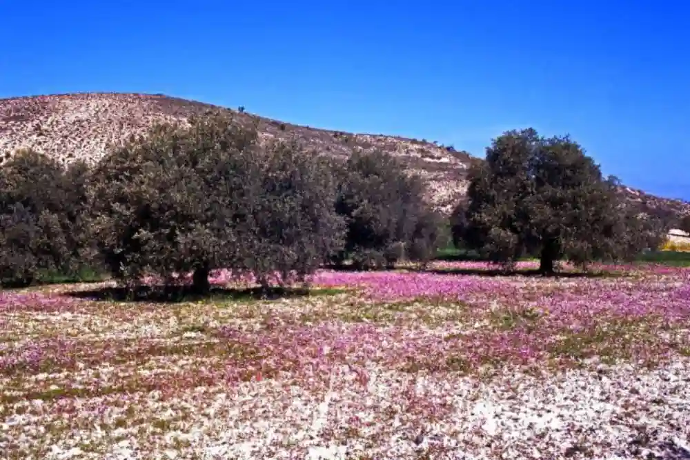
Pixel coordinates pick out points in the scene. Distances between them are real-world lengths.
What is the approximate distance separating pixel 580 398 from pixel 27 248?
30.4 metres

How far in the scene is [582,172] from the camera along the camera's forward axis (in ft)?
133

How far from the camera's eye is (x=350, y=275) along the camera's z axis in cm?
4153

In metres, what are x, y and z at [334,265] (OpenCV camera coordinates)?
(-0.75, 2.47, 49.31)

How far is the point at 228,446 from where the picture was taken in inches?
408

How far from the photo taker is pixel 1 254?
113 feet

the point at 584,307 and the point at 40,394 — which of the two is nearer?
the point at 40,394

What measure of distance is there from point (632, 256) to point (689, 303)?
17.0 m

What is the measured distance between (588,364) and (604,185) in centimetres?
2759

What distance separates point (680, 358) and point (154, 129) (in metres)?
22.4

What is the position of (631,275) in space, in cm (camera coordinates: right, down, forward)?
(1617, 257, 3975)

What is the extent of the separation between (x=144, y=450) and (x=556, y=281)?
29476 mm

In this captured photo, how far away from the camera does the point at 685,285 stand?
3244 centimetres

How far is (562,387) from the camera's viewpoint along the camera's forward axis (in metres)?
13.8

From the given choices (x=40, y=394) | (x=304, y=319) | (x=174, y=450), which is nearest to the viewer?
(x=174, y=450)

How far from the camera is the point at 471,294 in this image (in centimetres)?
2928

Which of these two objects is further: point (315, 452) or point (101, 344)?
point (101, 344)

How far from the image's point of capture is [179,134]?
2964 cm

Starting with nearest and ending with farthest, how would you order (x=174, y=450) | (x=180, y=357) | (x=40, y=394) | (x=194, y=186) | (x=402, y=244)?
1. (x=174, y=450)
2. (x=40, y=394)
3. (x=180, y=357)
4. (x=194, y=186)
5. (x=402, y=244)

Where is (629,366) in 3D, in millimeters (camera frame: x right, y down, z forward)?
(6306, 3027, 15578)

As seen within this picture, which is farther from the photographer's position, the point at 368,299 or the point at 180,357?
the point at 368,299

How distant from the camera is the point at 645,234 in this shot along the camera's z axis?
42188 millimetres

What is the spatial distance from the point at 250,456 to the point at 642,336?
13198 millimetres
